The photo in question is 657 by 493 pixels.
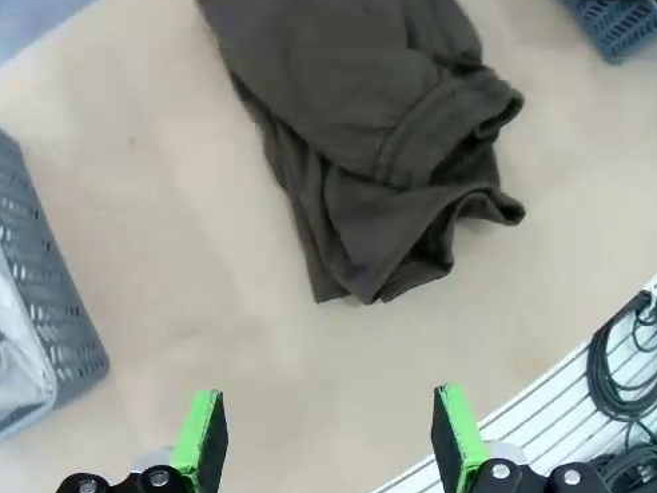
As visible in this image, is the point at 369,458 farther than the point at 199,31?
No

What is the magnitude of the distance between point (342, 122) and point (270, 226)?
11.8 centimetres

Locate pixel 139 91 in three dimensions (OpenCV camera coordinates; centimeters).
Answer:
(-19.1, -15.8, 44.8)

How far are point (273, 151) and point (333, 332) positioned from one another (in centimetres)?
17.1

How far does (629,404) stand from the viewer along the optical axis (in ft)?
1.866

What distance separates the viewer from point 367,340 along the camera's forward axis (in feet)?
1.419

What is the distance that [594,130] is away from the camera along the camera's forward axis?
466 mm

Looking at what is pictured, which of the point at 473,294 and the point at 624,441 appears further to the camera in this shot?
the point at 624,441

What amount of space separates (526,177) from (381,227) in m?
0.188

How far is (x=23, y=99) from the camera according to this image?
0.442m

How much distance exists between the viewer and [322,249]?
0.403 m

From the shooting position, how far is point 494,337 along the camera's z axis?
0.438m

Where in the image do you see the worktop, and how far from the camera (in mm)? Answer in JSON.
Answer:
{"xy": [212, 265], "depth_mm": 433}

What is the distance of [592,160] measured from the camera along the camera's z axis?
46.2 cm

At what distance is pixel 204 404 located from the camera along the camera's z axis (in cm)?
13.2

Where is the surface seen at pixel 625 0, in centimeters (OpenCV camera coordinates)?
(30.7, -25.4, 38.5)

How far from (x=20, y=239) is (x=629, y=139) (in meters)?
0.627

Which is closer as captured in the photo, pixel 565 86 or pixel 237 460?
pixel 237 460
